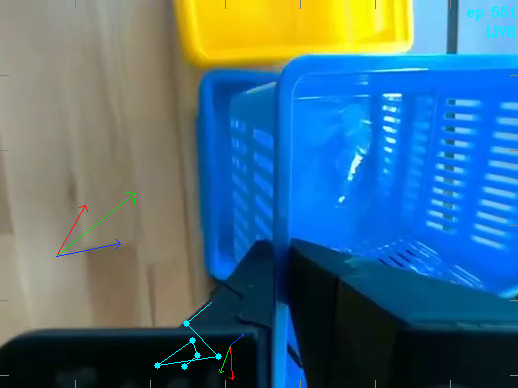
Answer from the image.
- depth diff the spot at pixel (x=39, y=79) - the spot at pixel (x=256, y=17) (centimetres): -5.9
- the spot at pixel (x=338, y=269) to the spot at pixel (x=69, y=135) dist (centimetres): 24.0
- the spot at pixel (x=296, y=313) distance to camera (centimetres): 8.2
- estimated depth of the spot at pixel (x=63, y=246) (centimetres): 25.4
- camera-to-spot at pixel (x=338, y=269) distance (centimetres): 7.2
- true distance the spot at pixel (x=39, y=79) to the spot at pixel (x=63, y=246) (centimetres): 12.0
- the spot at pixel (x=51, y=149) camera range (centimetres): 24.4
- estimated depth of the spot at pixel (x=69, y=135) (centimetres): 24.8
